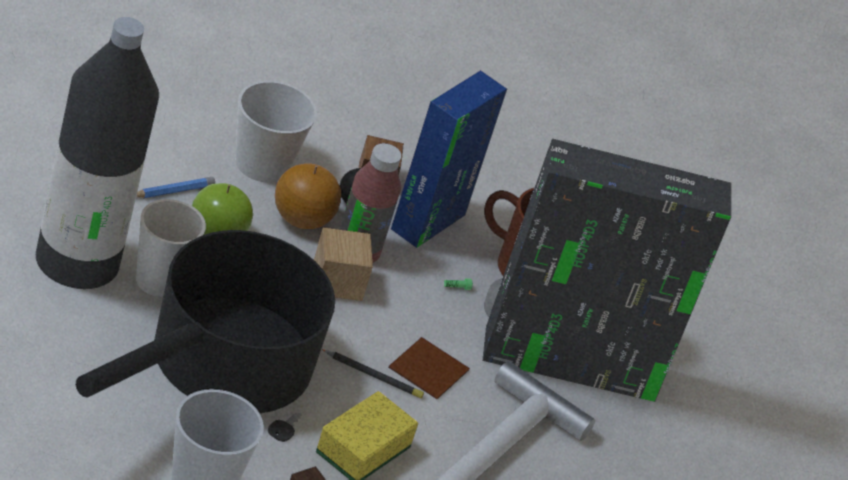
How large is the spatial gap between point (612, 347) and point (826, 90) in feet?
2.210

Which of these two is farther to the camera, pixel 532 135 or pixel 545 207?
pixel 532 135

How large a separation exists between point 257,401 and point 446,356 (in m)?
0.236

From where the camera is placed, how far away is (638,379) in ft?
10.092

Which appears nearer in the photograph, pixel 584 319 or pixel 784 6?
pixel 584 319

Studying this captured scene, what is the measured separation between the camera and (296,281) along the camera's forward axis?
3.014 metres

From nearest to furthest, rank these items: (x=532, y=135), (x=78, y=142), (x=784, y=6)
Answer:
(x=78, y=142) < (x=532, y=135) < (x=784, y=6)

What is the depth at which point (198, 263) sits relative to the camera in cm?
299.8

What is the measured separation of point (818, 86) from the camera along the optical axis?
358.3 centimetres

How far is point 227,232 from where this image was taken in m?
2.989

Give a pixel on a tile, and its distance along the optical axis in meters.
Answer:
(429, 368), 3.047 meters

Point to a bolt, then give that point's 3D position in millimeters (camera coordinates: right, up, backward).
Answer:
(459, 283), at (38, -46, -3146)

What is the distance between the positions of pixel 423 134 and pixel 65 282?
40.8 centimetres

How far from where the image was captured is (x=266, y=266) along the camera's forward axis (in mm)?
3022

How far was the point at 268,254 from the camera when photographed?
3012 mm

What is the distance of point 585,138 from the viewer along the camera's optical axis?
11.149 feet

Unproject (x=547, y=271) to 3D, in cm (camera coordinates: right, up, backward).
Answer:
(12.5, -3.2, -299.1)

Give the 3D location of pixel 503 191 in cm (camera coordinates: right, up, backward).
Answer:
(8.6, 5.2, -317.5)

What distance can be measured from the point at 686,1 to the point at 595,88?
9.61 inches
